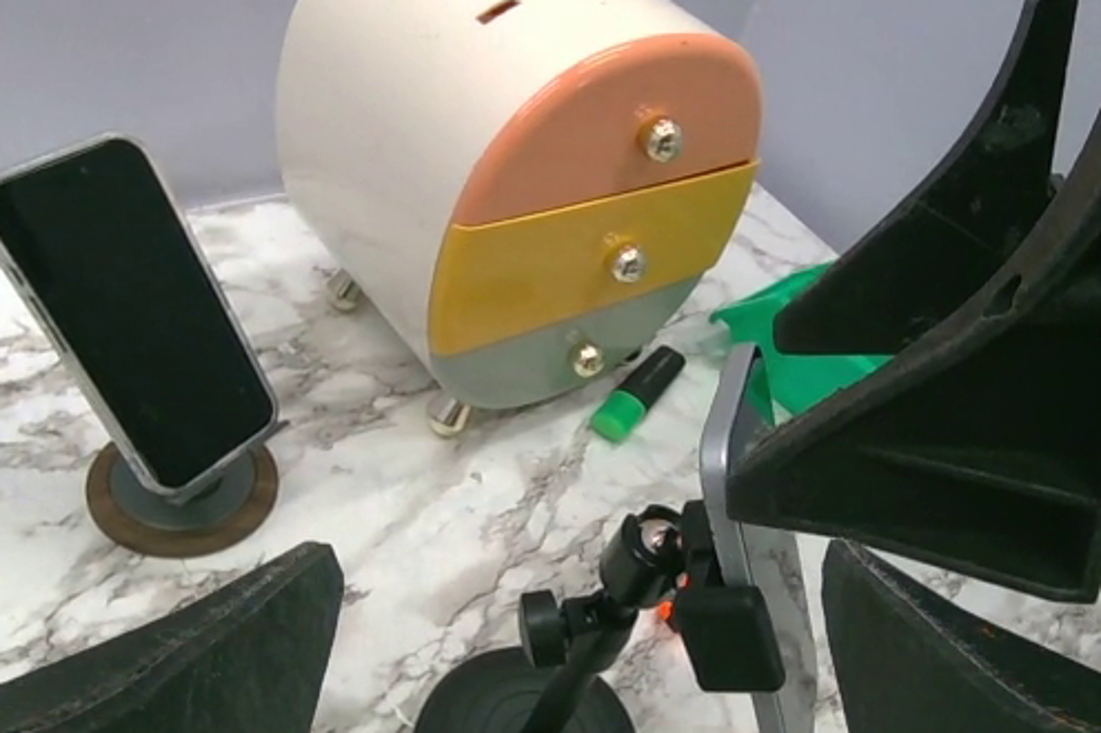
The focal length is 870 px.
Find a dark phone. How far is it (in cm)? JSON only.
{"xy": [96, 247], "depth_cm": 35.8}
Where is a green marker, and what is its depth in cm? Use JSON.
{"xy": [629, 403], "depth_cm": 58.8}
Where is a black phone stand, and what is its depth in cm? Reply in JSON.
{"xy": [136, 518], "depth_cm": 44.1}
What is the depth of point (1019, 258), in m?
0.160
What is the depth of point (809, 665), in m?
0.305
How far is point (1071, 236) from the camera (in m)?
0.144
